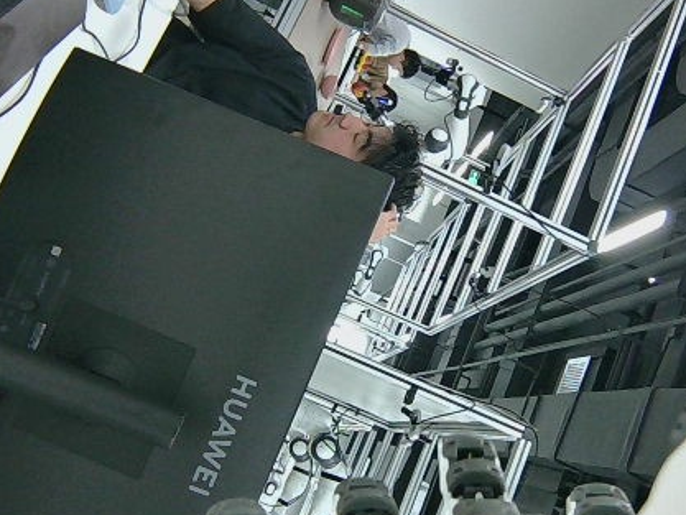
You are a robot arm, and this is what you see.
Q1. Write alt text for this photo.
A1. A tilted view of a dark-haired person in a black top behind a large screen in a lab with metal frames and robot arms.

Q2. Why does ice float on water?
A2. Ice floats because it is less dense than liquid water.

Q3. What's the depth of pixel x=76, y=252 in this frame? Measure in metres. Leave out the unit.
A3. 0.688

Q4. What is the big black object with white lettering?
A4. a monitor seen from behind

Q5. i need the depth for the black monitor at x=97, y=402
Measure in metres. Leave out the unit.
A5. 0.585

Q6. Distance of pixel x=268, y=97 from the lens? Measure in metres. Leave out the unit.
A6. 1.589

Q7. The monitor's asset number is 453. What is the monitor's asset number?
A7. 453

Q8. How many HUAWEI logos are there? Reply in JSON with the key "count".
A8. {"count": 1}

Q9. Pixel x=361, y=245 is how far from the black monitor at x=97, y=402? Measure in metres. Leave out the unit.
A9. 0.250

